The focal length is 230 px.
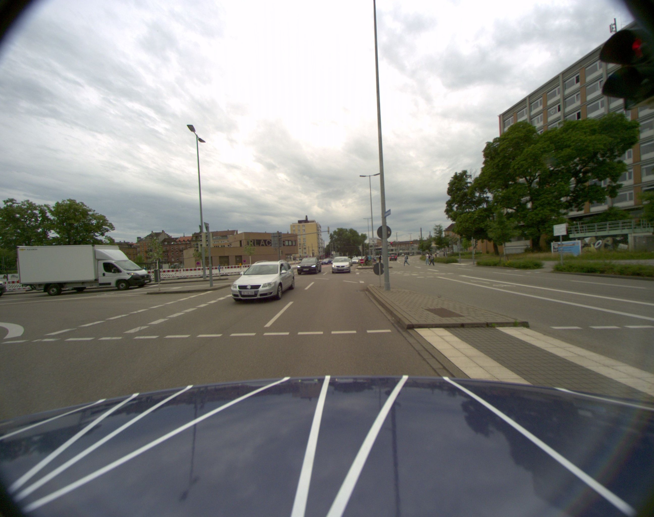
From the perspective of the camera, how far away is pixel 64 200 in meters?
59.7

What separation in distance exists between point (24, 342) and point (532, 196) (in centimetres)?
4472

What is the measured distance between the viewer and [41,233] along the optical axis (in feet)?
187

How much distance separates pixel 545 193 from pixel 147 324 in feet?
140

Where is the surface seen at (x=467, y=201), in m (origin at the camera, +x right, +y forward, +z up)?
(23.49, 38.65, 9.95)

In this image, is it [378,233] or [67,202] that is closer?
[378,233]

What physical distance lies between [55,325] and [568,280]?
77.1ft

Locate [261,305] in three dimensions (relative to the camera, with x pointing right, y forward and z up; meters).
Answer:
(-2.49, 8.52, -1.64)

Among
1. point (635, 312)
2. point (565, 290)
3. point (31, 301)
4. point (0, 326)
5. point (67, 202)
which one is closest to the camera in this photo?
point (635, 312)

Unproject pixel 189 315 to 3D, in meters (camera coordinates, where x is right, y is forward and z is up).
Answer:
(-4.46, 7.36, -1.75)

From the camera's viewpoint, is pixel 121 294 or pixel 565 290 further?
pixel 121 294

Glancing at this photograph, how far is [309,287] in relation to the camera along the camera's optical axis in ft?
41.8

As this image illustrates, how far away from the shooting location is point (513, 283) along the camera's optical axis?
1270 centimetres

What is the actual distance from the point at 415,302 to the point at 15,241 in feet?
291

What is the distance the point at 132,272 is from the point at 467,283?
22278 mm

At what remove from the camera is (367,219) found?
212ft

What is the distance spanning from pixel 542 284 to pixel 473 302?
7.42 meters

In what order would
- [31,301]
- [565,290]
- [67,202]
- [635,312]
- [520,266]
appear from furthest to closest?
1. [67,202]
2. [520,266]
3. [31,301]
4. [565,290]
5. [635,312]

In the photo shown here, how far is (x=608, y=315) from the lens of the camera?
619 cm

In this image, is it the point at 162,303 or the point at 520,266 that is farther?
the point at 520,266

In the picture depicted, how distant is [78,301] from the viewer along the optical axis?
12746 millimetres

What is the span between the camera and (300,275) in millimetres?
22076

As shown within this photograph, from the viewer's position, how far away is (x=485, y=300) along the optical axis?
28.5 ft
